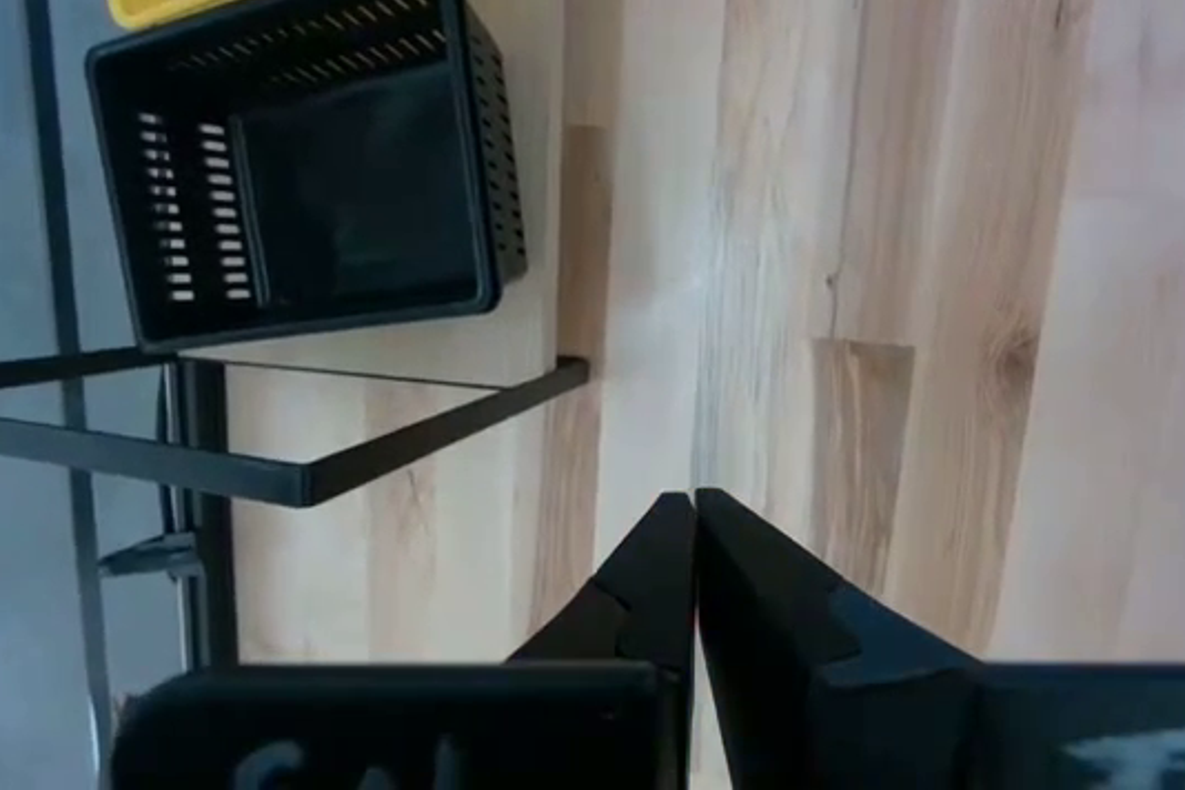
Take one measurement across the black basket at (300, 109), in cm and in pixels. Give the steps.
Physical size: about 15.4 cm
Edges: (110, 184), (509, 137)
Size in the image = sqrt((509 - 110)^2 + (184 - 137)^2) = 402 px
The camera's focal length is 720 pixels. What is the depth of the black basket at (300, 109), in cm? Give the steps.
Distance from the camera = focal length * physical size / size in the image = 720 * 15.4 / 402 = 27.6 cm
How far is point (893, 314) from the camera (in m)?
0.288
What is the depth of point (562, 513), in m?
0.350
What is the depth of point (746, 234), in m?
0.302
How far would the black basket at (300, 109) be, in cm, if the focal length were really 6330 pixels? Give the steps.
Distance from the camera = focal length * physical size / size in the image = 6330 * 15.4 / 402 = 242.5 cm
